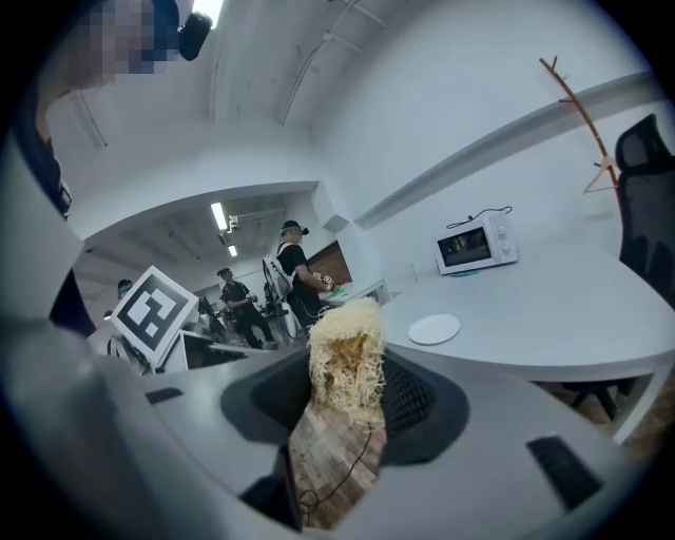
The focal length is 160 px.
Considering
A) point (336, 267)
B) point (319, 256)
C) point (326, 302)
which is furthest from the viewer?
point (319, 256)

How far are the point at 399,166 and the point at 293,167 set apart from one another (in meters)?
1.215

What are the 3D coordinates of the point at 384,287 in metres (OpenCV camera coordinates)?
(0.425, 0.197, 1.543)

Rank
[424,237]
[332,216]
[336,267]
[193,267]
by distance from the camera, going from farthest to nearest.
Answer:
[193,267]
[336,267]
[332,216]
[424,237]

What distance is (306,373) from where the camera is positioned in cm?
8.7

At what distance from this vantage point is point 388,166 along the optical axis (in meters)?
1.218

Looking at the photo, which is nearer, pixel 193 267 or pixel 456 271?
pixel 456 271

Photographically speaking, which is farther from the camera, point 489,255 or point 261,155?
point 261,155

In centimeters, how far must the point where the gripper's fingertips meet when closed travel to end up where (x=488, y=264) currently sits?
88.1

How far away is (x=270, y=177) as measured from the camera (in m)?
1.502

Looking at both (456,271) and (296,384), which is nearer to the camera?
(296,384)

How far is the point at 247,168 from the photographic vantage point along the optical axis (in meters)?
1.373

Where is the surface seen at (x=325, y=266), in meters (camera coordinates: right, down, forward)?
(-0.302, -0.025, 2.939)

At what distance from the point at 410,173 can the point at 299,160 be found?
1.358m

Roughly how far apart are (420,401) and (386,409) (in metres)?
0.034

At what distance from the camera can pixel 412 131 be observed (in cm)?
93.3

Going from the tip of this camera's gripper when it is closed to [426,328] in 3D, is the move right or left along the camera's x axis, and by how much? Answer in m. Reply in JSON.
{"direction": "right", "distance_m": 0.256}

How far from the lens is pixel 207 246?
432.2cm

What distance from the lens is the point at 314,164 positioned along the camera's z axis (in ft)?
5.964

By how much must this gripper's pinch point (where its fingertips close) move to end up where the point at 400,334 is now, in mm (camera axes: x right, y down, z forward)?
(192, 160, 357)

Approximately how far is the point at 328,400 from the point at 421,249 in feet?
4.930

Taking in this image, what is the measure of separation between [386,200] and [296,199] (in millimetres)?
2066

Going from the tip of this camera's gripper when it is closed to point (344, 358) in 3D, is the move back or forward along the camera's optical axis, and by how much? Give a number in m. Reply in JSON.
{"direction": "back", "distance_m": 0.019}

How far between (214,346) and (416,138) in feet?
4.905

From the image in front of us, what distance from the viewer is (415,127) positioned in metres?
0.905

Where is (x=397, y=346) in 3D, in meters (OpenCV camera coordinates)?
(0.162, 0.230, 0.423)

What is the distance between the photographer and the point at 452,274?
0.792m
